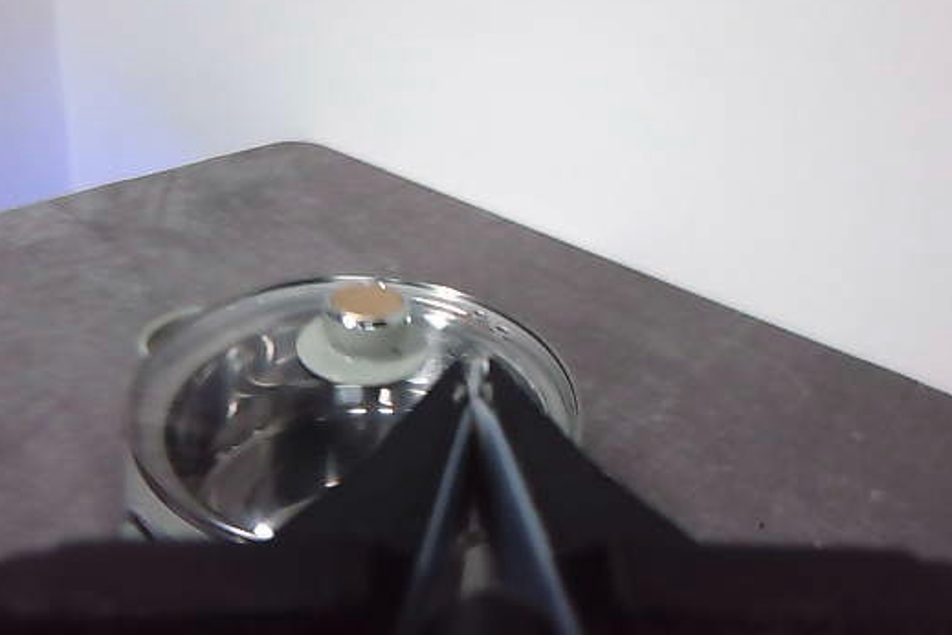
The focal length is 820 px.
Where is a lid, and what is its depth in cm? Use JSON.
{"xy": [270, 399], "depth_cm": 53.6}
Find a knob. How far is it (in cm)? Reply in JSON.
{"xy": [367, 320], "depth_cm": 41.1}
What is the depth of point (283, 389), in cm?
54.0
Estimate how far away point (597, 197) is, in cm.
92.3
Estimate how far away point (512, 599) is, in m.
0.094
